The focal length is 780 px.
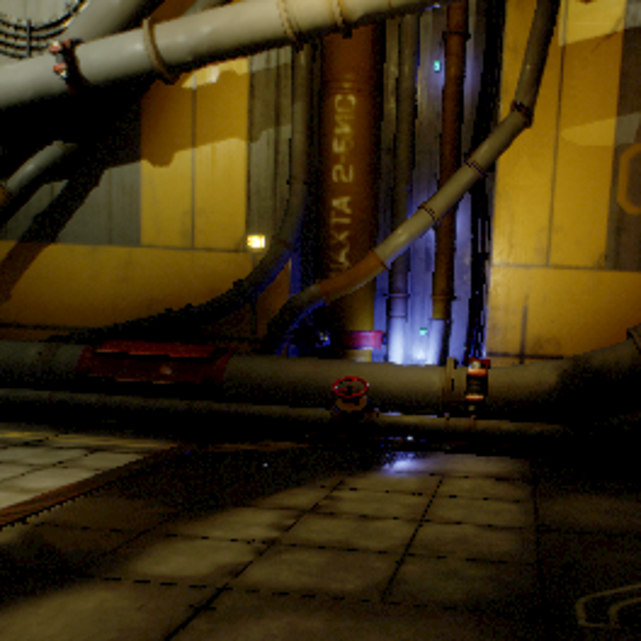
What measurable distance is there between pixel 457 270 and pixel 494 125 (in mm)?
1782

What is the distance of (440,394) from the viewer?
8.04 m

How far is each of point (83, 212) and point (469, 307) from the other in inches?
192

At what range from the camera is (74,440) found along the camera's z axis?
24.8 feet

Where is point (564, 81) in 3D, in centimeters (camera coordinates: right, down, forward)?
(283, -267, 897)

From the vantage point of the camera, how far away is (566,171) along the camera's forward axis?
8948mm

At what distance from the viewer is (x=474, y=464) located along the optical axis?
6829mm

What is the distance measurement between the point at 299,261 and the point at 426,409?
2970 millimetres

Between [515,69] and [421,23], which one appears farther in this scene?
[421,23]

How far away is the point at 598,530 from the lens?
15.3ft

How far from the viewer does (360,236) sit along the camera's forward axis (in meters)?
9.37

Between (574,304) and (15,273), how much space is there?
6944mm

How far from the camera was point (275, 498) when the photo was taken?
5399mm

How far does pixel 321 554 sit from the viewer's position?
4131 millimetres

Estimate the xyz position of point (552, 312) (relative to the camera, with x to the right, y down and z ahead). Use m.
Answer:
(2.77, -0.08, 8.96)

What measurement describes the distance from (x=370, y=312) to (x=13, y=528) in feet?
18.3

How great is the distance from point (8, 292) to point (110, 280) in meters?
1.36

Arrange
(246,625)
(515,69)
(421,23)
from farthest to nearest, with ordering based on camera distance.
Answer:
(421,23)
(515,69)
(246,625)

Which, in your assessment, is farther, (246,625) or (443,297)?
(443,297)

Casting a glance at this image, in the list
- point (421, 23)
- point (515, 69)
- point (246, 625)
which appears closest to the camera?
point (246, 625)

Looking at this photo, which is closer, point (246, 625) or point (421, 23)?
point (246, 625)

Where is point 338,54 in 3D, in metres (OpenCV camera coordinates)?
(0.30, -2.92, 9.38)

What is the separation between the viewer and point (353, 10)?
841 centimetres
